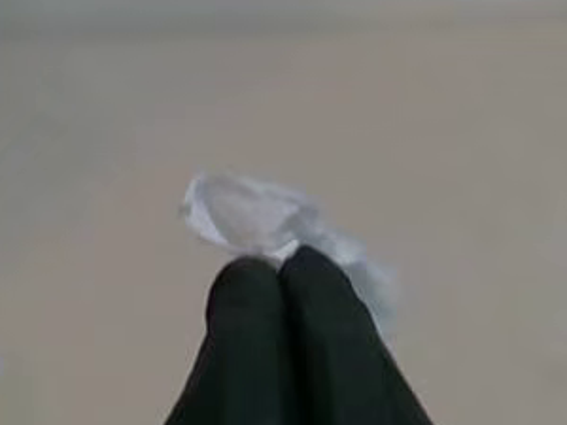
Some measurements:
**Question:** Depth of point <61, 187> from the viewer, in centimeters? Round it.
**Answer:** 83 centimeters.

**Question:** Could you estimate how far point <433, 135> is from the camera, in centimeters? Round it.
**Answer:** 91 centimeters.

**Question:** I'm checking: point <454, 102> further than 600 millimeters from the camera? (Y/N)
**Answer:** Y.

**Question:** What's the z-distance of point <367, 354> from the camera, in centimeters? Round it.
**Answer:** 8 centimeters.

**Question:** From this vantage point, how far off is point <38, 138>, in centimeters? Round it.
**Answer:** 90 centimeters.

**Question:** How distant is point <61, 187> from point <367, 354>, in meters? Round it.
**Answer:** 0.79 meters.

